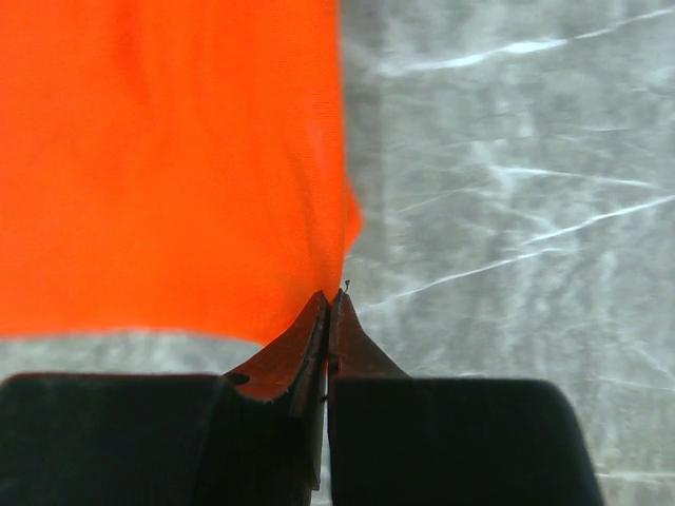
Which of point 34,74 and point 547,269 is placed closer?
point 34,74

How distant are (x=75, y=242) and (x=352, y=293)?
13.3cm

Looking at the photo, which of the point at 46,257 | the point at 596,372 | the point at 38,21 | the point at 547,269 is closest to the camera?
the point at 38,21

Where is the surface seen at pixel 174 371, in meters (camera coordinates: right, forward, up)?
(-0.090, 0.215, -0.063)

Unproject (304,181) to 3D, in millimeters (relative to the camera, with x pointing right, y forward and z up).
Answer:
(-19, 188, 31)

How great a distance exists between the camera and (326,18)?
17.8cm

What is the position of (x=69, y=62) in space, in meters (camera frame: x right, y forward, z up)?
(-0.113, 0.167, 0.077)

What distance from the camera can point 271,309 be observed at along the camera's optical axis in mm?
207

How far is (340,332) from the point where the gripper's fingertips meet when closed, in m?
0.05

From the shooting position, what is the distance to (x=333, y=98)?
0.19 m

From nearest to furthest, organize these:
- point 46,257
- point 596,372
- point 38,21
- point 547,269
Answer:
point 38,21 < point 46,257 < point 547,269 < point 596,372

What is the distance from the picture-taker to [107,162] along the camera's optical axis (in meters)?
0.18

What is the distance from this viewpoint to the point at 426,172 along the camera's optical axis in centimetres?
20.9

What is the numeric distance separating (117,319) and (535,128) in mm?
230

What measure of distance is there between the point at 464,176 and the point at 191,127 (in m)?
0.13

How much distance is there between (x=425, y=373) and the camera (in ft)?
0.80

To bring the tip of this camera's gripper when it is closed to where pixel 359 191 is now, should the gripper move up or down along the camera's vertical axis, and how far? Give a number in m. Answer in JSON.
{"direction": "up", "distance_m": 0.048}

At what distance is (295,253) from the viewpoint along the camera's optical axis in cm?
19.8

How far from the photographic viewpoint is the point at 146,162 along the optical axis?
18.2 cm

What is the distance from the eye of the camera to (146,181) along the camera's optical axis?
0.18 metres

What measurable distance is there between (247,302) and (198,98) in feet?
0.32

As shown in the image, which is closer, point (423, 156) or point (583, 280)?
point (423, 156)

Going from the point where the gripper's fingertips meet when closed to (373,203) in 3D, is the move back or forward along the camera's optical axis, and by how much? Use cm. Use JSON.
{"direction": "forward", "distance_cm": 5.9}

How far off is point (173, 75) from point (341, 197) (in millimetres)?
89

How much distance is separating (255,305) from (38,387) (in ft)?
0.57

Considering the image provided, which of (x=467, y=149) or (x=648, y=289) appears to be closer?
(x=467, y=149)

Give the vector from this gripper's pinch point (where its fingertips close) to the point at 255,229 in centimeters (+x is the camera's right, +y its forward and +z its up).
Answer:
(-3.7, 4.6, 2.9)
